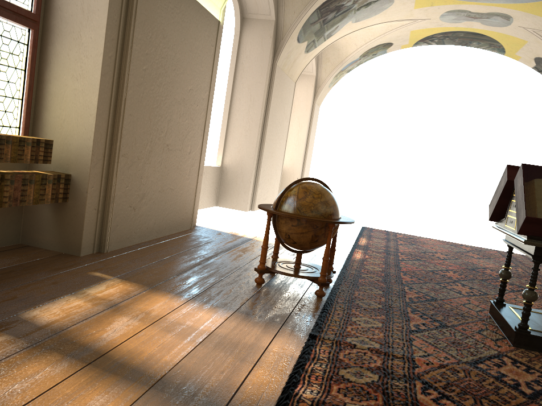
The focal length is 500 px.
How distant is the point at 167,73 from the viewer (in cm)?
779

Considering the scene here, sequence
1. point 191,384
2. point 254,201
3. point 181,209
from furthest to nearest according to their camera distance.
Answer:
point 254,201, point 181,209, point 191,384

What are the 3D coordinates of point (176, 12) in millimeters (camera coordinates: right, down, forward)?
(-1442, -2920, 7749)

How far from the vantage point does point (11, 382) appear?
3.12m

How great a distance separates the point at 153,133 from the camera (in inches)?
302

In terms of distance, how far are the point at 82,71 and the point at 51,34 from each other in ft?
2.09

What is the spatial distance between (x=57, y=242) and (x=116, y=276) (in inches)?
49.5

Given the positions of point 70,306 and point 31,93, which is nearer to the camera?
point 70,306

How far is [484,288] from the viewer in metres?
8.34

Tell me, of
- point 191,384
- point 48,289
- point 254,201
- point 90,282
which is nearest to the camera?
point 191,384

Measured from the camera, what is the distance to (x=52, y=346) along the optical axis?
3.73 metres

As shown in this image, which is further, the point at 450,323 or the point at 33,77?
the point at 33,77

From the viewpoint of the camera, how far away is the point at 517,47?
19.8 m

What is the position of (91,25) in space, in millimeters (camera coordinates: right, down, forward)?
(-2205, -2190, 6224)

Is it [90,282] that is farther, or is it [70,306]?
[90,282]

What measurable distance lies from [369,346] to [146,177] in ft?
14.6

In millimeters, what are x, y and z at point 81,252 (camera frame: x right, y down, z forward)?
(-2438, 634, 6460)

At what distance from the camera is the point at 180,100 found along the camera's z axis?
8401 millimetres

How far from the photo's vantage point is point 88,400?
3.07m

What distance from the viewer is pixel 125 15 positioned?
6551 mm

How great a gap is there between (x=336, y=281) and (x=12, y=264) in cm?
416

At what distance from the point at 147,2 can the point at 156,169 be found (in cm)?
246

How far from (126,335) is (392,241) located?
30.0 feet
